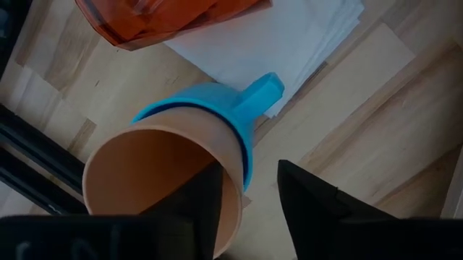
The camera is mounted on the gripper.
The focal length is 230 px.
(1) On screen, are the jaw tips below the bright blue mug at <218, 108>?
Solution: yes
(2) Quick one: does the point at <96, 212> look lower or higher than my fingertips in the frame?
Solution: lower
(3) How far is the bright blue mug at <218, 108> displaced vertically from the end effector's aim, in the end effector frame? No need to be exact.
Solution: 0.02 m up
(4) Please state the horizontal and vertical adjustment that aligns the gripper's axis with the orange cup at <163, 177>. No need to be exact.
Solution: 0.06 m left / 0.03 m down
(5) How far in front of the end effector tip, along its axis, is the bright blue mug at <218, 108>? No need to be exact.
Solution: 0.04 m
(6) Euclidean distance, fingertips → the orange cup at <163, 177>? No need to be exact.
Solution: 0.08 m
